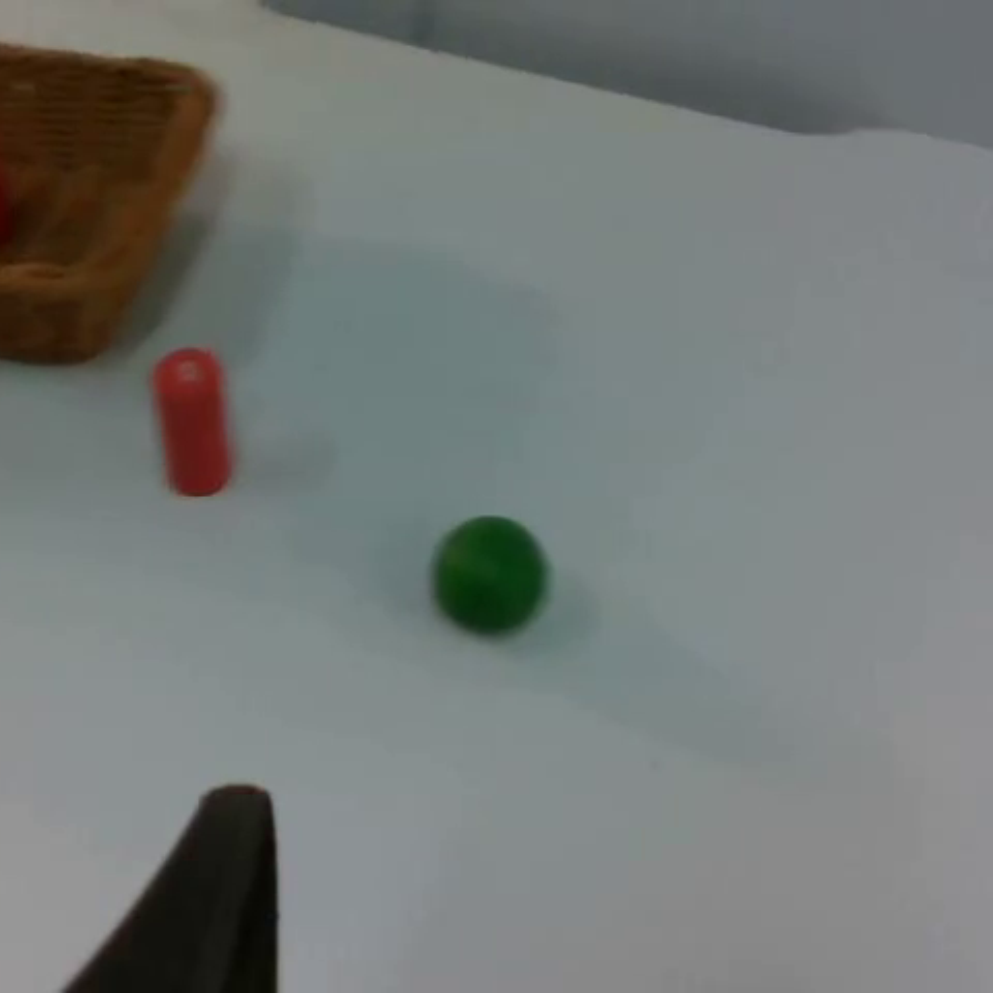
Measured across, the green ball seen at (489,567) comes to 0.04 metres.
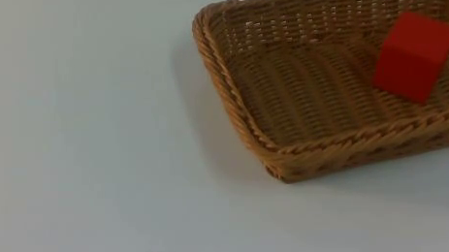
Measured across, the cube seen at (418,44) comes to 0.05 metres.
